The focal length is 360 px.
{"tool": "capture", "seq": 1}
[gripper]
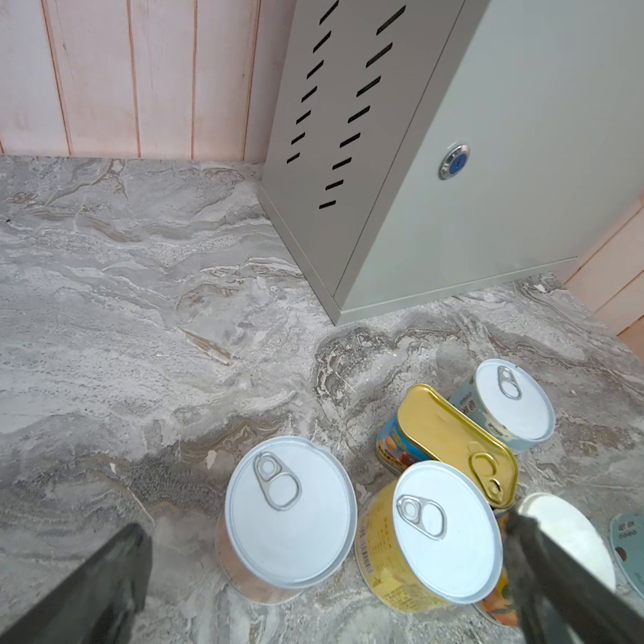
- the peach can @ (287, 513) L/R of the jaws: left
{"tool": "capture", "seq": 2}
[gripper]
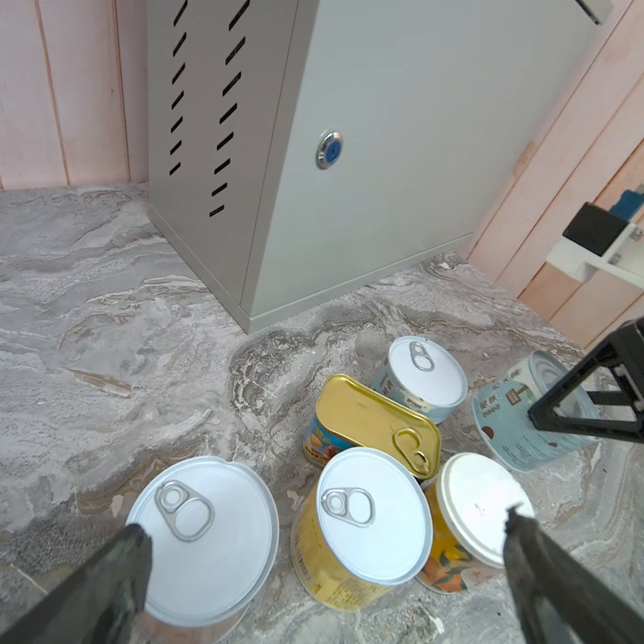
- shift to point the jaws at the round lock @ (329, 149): 0.7 centimeters right, 8.1 centimeters up
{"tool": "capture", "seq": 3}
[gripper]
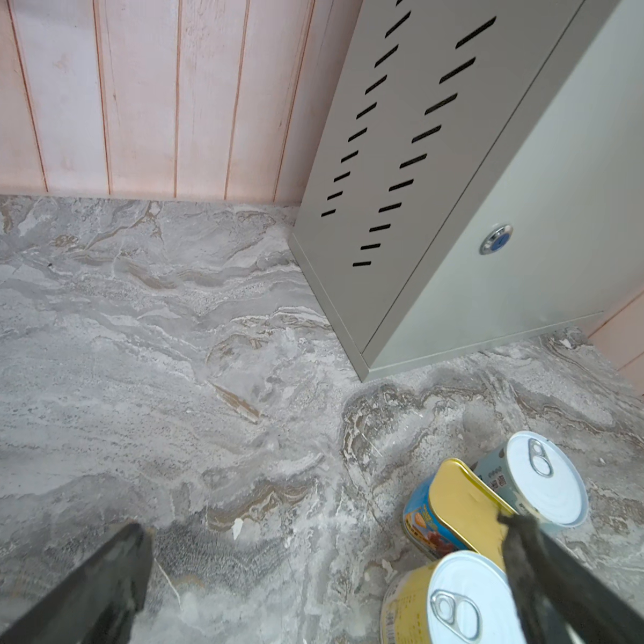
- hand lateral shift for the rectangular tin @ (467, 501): 11.2 centimeters right
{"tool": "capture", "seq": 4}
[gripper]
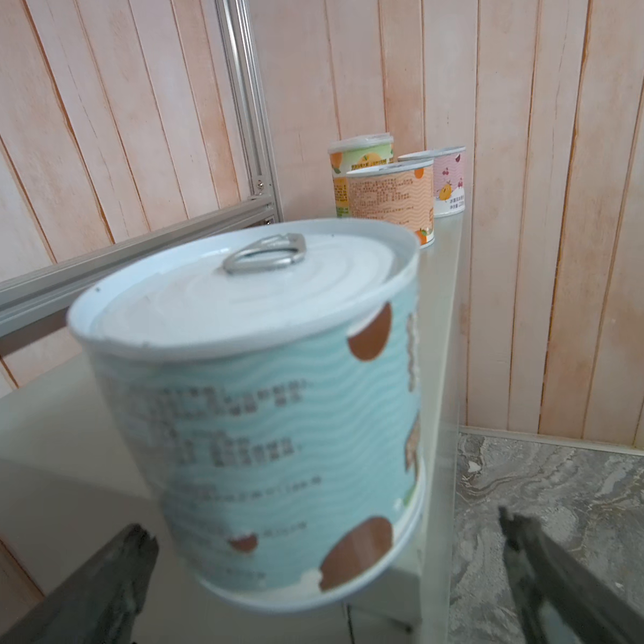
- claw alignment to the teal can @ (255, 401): 1.0 centimeters left, 5.3 centimeters up
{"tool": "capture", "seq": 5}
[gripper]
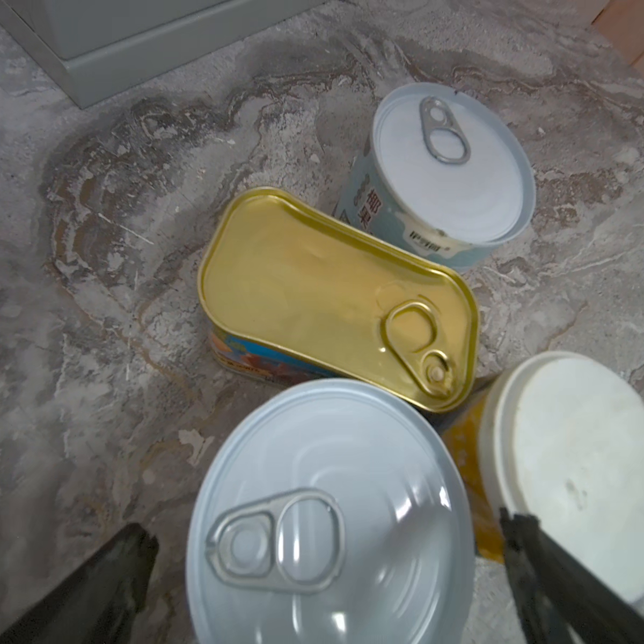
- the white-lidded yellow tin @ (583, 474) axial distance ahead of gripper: 1.2 centimeters
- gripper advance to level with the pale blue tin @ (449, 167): 9.8 centimeters
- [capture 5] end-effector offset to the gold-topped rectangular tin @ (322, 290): 0.1 centimeters right, 4.3 centimeters up, 5.8 centimeters forward
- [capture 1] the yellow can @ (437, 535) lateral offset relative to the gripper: 7.1 centimeters right
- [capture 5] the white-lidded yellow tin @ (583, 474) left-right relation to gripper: right
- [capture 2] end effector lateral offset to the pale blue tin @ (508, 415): 15.3 centimeters right
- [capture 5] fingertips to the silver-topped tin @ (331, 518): 0.6 centimeters
